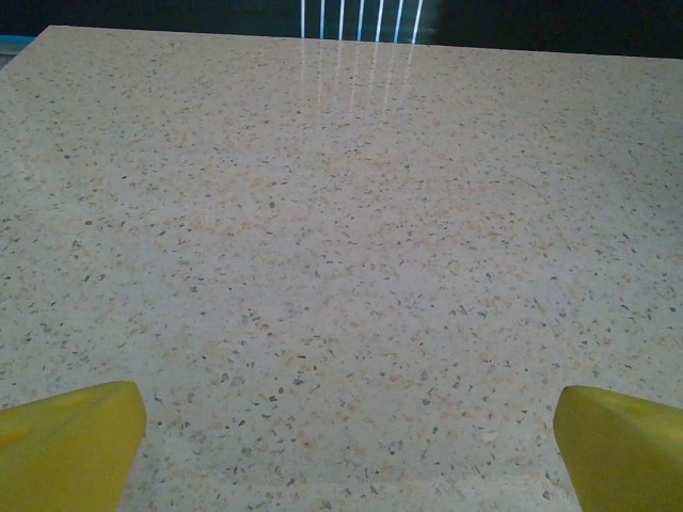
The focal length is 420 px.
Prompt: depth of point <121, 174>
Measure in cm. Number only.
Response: 25.1

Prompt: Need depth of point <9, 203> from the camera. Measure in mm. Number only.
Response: 228

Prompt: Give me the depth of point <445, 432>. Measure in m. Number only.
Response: 0.162

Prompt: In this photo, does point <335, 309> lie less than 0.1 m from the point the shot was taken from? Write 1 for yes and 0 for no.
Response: 0

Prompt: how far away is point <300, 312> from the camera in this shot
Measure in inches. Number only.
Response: 7.7

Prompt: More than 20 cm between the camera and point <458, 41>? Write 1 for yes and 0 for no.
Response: 1

